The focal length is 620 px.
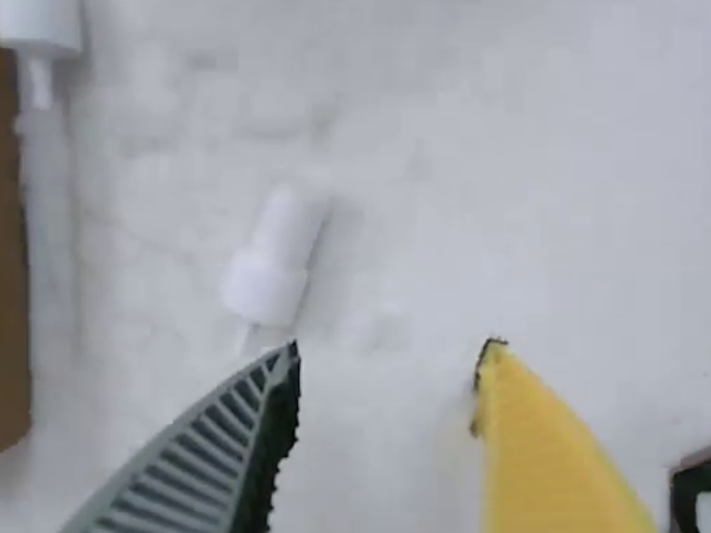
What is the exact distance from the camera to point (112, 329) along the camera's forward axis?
0.23 m

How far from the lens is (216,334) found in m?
0.22

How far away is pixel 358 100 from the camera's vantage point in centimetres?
18.4

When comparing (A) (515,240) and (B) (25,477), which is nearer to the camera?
(A) (515,240)

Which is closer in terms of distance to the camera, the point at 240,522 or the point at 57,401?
the point at 240,522

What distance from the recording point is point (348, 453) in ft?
0.68

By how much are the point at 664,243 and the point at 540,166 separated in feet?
0.12

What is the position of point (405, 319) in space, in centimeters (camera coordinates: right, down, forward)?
(1.5, 1.6, 19.1)

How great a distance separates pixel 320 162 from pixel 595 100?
0.08 m

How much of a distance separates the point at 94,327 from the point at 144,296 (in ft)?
0.09

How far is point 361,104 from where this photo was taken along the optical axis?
184 mm

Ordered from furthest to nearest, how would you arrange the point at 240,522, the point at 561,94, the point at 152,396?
the point at 152,396 → the point at 561,94 → the point at 240,522

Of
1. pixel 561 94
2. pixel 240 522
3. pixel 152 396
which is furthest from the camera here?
pixel 152 396

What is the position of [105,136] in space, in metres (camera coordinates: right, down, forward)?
(-0.088, -0.046, 0.219)

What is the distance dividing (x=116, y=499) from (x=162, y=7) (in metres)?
0.16

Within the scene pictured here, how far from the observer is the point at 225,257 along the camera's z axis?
0.688 ft

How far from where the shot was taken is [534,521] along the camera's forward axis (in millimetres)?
87

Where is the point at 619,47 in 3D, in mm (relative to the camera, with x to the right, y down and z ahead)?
(66, -55, 157)

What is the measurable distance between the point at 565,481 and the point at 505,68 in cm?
11.3

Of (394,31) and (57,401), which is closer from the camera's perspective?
(394,31)

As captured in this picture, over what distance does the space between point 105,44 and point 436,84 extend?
11.6 cm

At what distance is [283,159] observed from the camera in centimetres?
19.6

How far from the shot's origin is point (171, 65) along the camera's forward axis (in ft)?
0.67
